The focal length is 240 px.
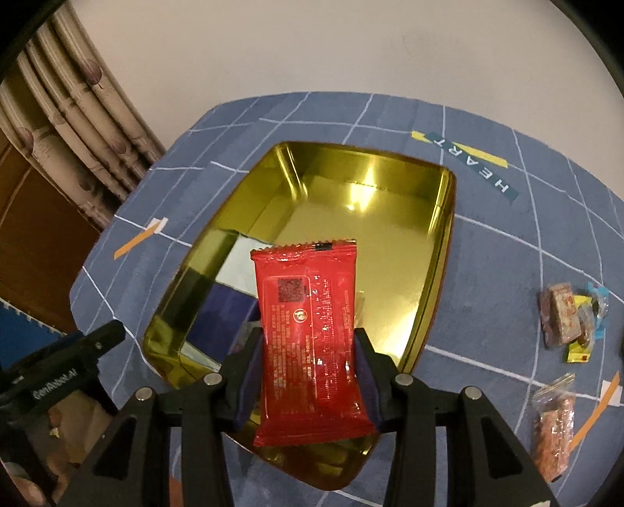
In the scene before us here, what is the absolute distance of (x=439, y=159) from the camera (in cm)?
22.9

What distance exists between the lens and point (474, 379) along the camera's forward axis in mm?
129

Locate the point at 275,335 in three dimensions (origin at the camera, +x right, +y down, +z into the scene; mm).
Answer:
(-16, 33, 114)

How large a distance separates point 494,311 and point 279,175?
0.796 ft

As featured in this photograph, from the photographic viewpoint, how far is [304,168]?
0.244 meters

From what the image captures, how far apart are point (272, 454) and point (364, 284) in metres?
0.138

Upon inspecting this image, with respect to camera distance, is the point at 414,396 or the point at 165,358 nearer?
the point at 414,396

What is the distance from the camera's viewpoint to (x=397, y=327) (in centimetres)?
16.2

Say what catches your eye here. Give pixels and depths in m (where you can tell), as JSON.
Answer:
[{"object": "open gold tin", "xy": [440, 242]}, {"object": "red snack packet", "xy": [312, 312], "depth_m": 0.119}]

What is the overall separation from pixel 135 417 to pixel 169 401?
1.6 cm

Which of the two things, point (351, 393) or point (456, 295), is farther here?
point (456, 295)

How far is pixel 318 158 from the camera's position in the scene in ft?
0.730

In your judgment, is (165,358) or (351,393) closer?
(351,393)

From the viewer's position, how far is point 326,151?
0.209 meters

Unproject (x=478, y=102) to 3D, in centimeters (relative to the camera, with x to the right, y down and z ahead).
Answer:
(27.1, -26.5, 23.6)

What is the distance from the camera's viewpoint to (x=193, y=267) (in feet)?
0.601

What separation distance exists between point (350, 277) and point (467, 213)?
0.155 m

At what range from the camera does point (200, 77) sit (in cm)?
41.6
